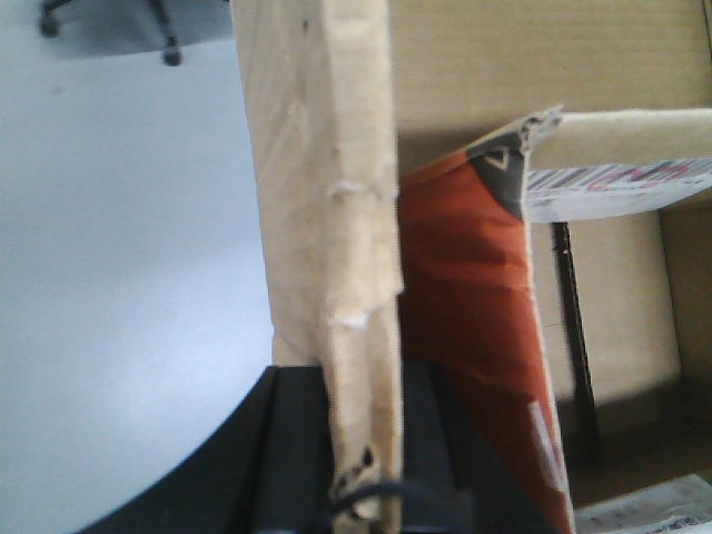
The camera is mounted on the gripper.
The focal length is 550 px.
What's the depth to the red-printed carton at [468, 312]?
5.1in.
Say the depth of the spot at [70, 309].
46.6in.
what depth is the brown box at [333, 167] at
3.6in.
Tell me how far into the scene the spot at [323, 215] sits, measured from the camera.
3.9in.
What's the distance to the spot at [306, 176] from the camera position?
4.4in.
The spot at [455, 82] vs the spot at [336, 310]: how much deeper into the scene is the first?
7.6in.
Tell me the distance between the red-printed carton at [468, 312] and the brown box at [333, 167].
2.3in.
